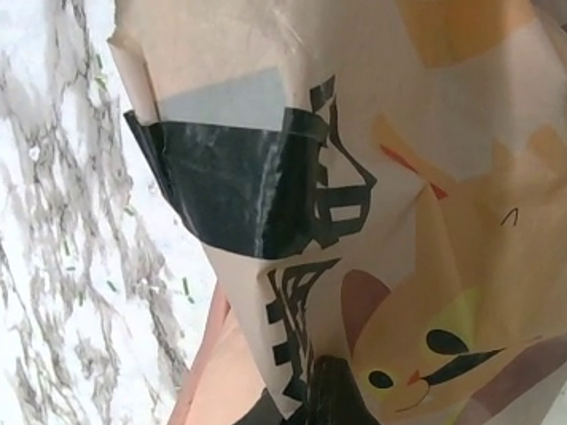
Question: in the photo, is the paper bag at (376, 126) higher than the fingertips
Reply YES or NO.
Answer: YES

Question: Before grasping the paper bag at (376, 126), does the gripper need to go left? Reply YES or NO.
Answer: NO

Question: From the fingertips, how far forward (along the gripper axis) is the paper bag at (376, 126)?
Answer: 23 millimetres

